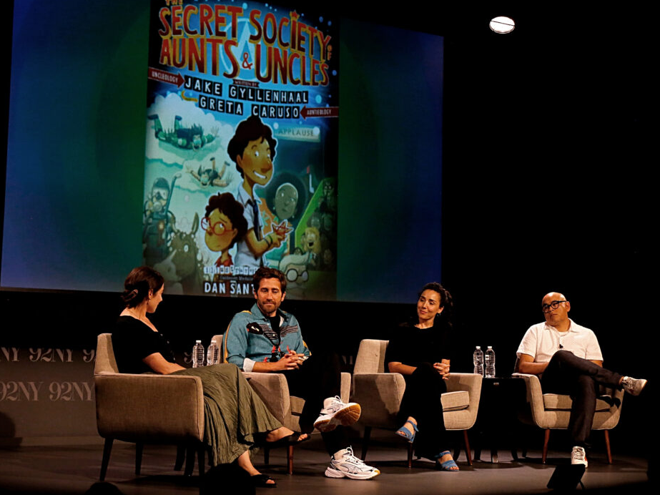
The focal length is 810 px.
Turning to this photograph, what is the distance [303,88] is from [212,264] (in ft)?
5.30

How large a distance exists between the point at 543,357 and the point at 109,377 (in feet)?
9.91

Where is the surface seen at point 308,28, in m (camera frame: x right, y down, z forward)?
(-0.18, -1.79, 6.63)

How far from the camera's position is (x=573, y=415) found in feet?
16.3

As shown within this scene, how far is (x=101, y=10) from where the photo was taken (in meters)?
5.88

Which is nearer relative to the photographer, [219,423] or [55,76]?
[219,423]

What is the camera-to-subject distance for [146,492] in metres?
3.48

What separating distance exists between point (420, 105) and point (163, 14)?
2338 millimetres

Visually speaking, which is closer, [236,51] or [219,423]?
[219,423]

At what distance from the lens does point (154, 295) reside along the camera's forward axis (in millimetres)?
3899

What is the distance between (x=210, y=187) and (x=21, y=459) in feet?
7.93

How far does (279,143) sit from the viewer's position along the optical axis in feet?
21.1

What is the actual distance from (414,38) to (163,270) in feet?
9.92

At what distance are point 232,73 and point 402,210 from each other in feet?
6.03

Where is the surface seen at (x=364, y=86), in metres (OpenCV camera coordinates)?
(0.29, -1.35, 6.83)

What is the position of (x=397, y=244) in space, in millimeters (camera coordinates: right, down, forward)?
(574, -27, 6875)

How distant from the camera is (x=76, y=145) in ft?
18.8

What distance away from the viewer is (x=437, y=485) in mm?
3926

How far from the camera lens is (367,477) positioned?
4.08 meters

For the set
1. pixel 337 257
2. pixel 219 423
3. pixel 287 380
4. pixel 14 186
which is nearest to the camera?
pixel 219 423

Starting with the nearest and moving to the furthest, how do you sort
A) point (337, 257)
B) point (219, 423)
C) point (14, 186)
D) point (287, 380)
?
1. point (219, 423)
2. point (287, 380)
3. point (14, 186)
4. point (337, 257)

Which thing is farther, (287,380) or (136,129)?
(136,129)

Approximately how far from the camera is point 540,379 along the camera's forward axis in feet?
17.5
